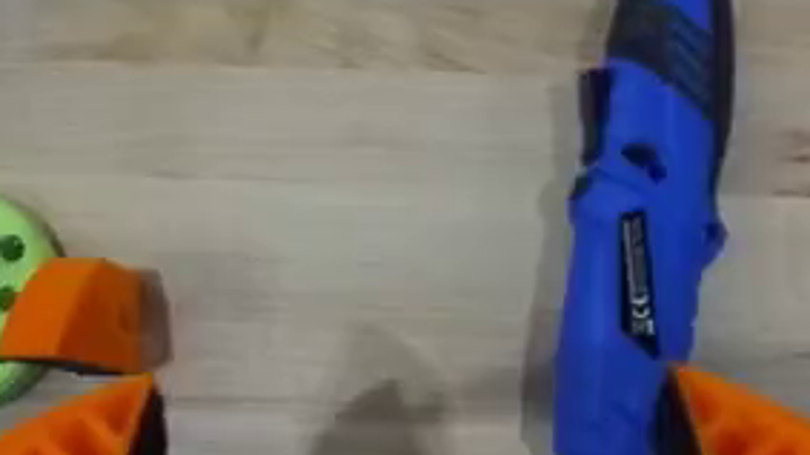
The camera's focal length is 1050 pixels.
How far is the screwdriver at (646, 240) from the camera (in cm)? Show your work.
Physical size ~ 5.3 cm
Edge pixels: (572, 234), (720, 247)
Size in pixels = sqrt((720 - 572)**2 + (247 - 234)**2) = 149 px
Depth = focal length * physical size / size in pixels = 1050 * 5.3 / 149 = 37.3 cm
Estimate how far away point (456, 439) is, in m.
0.396
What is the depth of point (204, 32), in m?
0.415
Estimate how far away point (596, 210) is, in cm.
36.4
